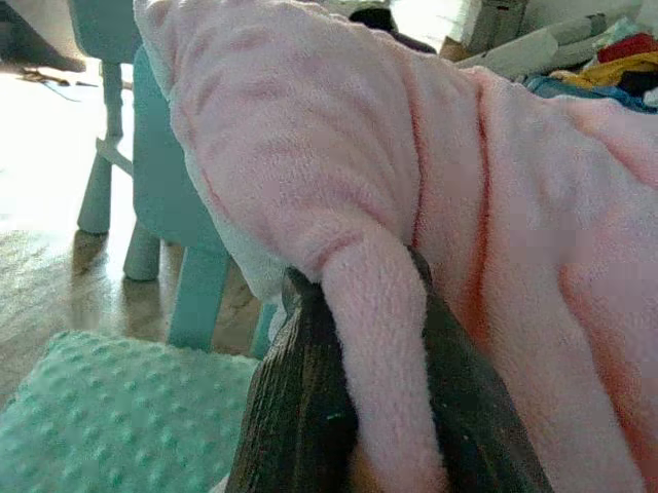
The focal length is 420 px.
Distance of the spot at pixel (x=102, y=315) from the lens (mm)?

About 912 mm.

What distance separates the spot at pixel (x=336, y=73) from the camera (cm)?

About 10.6 cm.

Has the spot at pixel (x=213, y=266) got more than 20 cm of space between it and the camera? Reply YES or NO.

YES.

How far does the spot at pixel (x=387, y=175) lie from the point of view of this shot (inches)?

About 3.8 in.

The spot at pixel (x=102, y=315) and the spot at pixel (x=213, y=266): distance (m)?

About 0.655 m.

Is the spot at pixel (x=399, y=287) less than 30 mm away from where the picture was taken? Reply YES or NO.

NO.

